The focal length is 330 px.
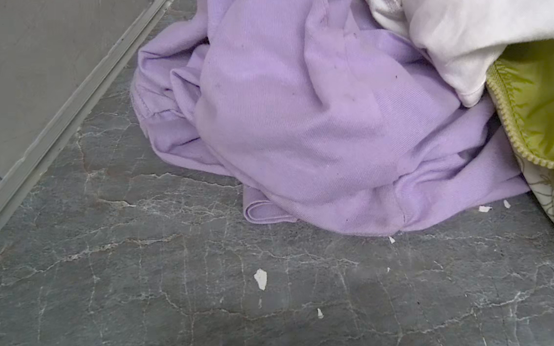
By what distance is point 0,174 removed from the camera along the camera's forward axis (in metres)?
0.30

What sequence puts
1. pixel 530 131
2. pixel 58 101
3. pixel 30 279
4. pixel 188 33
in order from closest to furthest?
pixel 530 131 → pixel 30 279 → pixel 188 33 → pixel 58 101

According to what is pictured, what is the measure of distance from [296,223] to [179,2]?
0.26 meters

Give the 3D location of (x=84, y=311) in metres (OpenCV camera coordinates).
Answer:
(-0.090, 0.063, 0.168)

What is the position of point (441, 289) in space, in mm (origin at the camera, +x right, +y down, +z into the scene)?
(83, 54, 149)

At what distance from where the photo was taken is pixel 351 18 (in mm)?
196

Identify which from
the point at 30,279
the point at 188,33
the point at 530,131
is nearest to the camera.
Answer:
the point at 530,131

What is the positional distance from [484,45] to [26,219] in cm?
25.9

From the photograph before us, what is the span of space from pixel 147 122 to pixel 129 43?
208mm

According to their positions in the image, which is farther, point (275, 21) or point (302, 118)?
point (275, 21)

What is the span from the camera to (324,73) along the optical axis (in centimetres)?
16.6

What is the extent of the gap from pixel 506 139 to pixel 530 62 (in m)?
0.04

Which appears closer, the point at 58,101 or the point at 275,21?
the point at 275,21

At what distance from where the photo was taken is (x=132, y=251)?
185 mm

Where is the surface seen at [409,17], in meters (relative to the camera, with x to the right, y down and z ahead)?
(0.081, -0.087, 0.196)

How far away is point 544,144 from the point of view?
150 millimetres

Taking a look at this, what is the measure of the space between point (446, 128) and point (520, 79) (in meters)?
0.05

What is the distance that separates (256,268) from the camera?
17.0 centimetres

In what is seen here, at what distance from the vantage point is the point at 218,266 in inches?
6.83

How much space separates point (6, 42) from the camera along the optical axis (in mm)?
297

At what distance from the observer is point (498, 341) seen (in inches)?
5.15

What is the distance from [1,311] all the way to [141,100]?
0.13m
